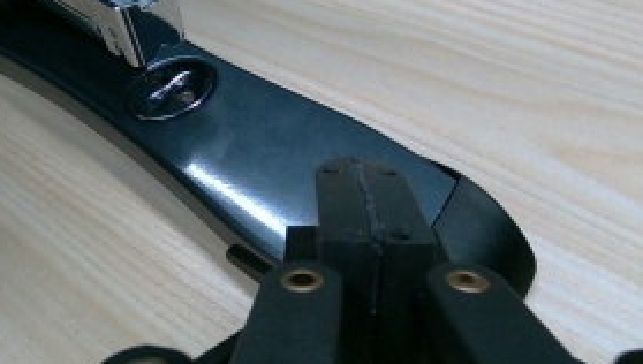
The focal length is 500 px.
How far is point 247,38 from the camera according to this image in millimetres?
185

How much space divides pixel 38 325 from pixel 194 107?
0.067 m

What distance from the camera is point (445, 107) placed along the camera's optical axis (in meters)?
0.161

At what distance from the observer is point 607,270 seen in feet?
0.408

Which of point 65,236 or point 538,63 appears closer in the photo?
point 65,236

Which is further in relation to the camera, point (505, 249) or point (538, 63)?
point (538, 63)

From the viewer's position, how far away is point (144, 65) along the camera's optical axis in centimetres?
14.7

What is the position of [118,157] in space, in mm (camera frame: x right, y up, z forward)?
(-61, 7, 149)

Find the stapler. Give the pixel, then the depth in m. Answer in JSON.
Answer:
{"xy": [261, 148], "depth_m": 0.130}

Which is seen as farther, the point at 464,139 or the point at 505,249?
the point at 464,139

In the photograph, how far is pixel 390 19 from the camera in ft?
0.628

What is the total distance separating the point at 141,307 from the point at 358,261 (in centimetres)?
6.7

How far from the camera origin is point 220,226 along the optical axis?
0.123 metres

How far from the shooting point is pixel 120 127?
0.452 ft

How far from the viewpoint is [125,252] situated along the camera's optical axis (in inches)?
5.06

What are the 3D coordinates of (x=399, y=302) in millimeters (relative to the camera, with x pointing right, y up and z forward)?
(12, -19, 78)

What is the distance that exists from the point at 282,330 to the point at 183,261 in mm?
72

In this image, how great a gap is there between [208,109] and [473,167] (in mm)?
77
